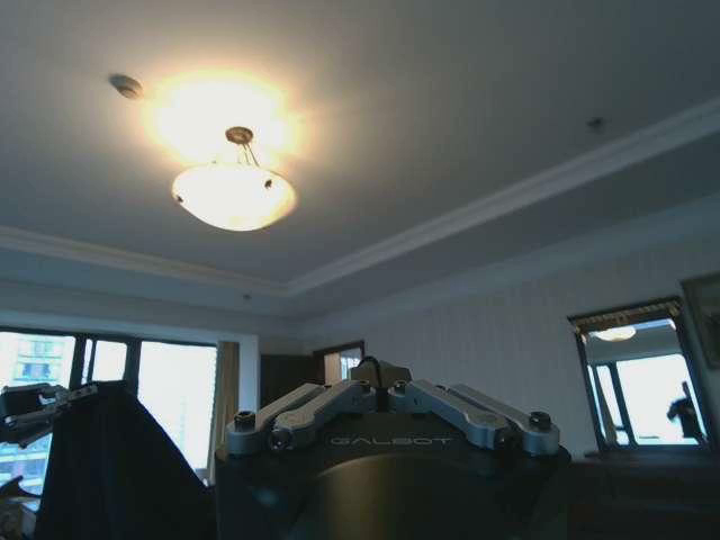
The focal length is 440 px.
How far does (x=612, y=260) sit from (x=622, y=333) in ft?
1.638

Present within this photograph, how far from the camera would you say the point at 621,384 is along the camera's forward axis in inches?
112.53

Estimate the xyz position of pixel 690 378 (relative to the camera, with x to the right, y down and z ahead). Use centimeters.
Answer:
(209.3, 66.2, 272.6)

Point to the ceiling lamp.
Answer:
(234, 195)

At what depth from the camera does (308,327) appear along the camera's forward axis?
193.21 inches

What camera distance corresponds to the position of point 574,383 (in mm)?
2943

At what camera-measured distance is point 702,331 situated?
8.577ft

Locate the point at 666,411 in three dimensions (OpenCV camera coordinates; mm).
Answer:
(1971, 878, 2762)

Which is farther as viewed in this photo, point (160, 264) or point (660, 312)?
point (160, 264)

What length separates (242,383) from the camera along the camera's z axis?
4.489 m

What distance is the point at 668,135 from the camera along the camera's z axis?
2087mm

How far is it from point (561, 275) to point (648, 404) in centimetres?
98.4

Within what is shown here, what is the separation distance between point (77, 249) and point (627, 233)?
3653mm

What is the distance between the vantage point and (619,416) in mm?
2839

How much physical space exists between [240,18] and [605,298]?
274.5 centimetres

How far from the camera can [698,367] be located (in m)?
2.689
